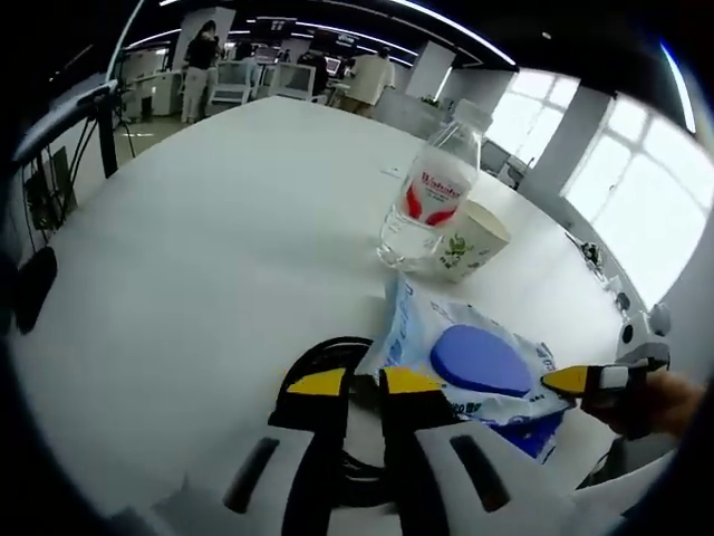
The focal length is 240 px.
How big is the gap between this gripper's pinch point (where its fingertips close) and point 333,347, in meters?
0.023

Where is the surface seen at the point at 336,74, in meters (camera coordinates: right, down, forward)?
(-0.383, -2.589, 2.402)

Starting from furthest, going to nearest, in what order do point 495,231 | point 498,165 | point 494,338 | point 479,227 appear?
point 498,165, point 495,231, point 479,227, point 494,338

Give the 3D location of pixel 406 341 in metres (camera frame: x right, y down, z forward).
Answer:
(0.029, 0.052, 0.154)

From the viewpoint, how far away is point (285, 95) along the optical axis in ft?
6.366

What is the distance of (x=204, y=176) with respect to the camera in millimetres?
245

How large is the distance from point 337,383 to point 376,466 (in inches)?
3.20

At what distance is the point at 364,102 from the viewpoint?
215.8 centimetres

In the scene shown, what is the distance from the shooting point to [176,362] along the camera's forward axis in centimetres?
10.9

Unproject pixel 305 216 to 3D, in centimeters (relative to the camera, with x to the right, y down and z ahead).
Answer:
(-6.7, -5.6, 25.8)

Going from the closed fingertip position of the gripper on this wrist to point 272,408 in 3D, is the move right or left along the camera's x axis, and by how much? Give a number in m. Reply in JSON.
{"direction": "left", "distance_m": 0.054}

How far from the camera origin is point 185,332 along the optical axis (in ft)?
0.414

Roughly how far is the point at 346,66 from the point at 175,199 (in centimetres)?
349.1

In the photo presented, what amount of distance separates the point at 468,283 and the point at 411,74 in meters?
5.948

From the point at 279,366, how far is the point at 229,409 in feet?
0.153

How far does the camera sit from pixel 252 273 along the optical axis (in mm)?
182

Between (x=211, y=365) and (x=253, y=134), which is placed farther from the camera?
(x=253, y=134)

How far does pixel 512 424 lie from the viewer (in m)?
0.114

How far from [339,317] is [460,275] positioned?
15.1 cm

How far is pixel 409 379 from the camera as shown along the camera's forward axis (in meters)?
0.094

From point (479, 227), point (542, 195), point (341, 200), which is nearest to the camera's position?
point (479, 227)

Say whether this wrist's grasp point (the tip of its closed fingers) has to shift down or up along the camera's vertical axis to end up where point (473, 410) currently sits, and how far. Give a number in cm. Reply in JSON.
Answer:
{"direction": "down", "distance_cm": 4.9}

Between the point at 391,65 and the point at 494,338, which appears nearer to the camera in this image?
the point at 494,338

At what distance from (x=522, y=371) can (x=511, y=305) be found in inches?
5.74

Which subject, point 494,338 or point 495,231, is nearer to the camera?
point 494,338

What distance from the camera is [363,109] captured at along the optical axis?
2246 mm

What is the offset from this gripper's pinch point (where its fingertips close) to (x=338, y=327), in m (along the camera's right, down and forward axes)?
(-0.018, -0.002, 0.053)
